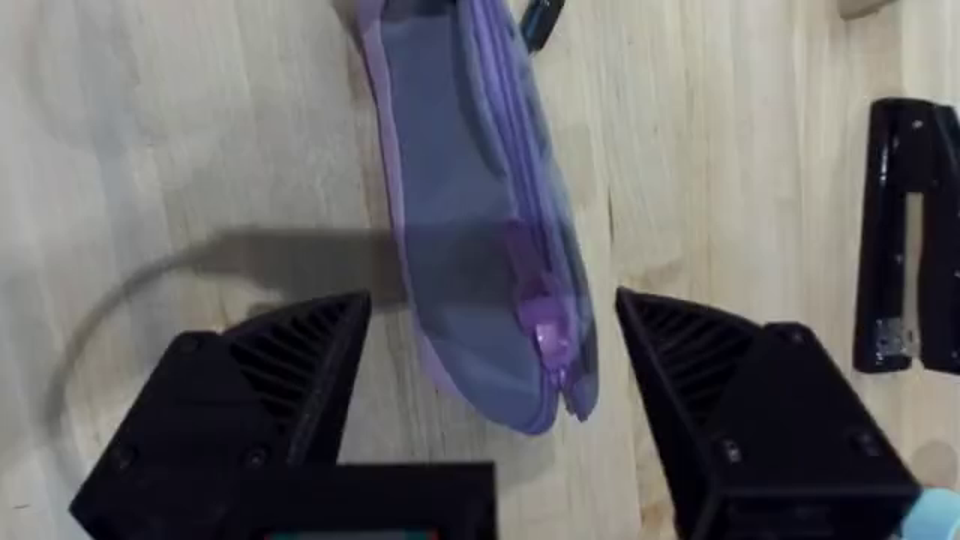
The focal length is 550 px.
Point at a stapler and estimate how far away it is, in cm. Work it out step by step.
Location: (903, 231)
Endpoints: (906, 98), (906, 368)
Apparent size = 368 - 98 = 270 px
Real size ≈ 17.9 cm
Distance from the camera = focal length * real size / apparent size = 550 * 17.9 / 270 = 36.5 cm
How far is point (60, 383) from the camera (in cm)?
24.9
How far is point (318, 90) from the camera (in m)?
0.268
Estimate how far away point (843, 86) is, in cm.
35.6
